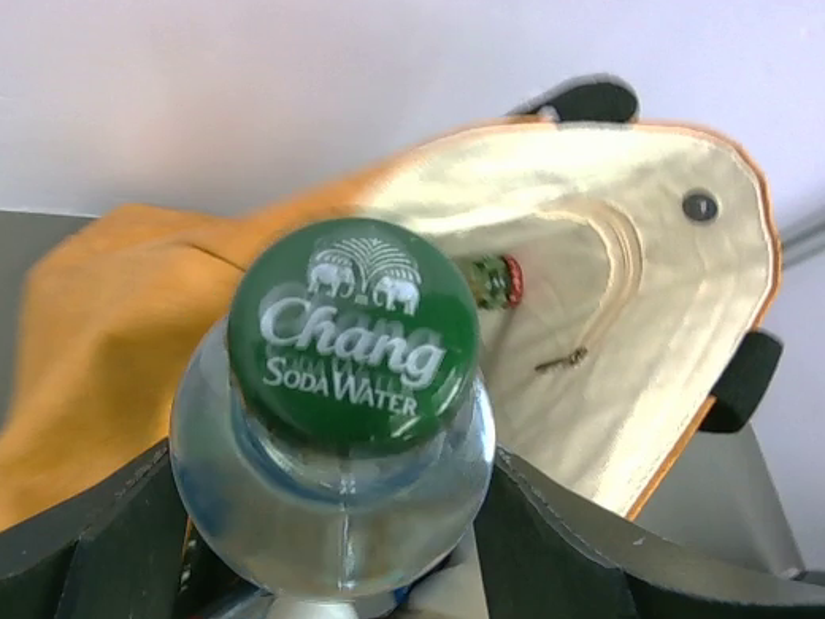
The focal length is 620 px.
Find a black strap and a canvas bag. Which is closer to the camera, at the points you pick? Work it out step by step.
Black strap: at (741, 386), depth ≈ 22.0 cm
Canvas bag: at (636, 283), depth ≈ 28.2 cm
Comparison: 22.0 < 28.2
Closer to the camera: black strap
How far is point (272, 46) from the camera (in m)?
0.32
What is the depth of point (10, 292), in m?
0.38
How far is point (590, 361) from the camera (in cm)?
28.1
